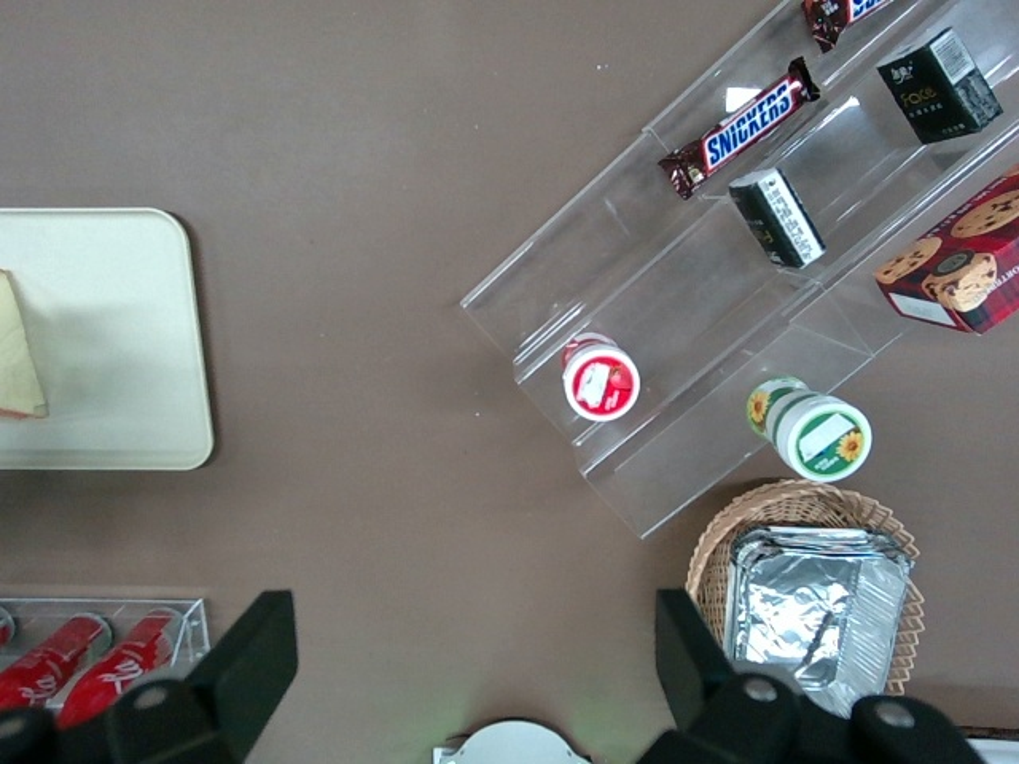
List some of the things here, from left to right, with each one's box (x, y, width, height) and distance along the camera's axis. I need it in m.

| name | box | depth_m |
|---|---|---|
| clear plastic tiered shelf | [462, 0, 557, 536] | 0.595 |
| white plastic jar | [562, 333, 78, 89] | 0.410 |
| brown chocolate bar | [658, 57, 162, 142] | 0.499 |
| wicker basket | [686, 481, 237, 213] | 0.635 |
| foil-wrapped package | [724, 527, 188, 191] | 0.594 |
| small black box | [729, 169, 96, 98] | 0.417 |
| white plastic jar | [747, 377, 126, 105] | 0.377 |

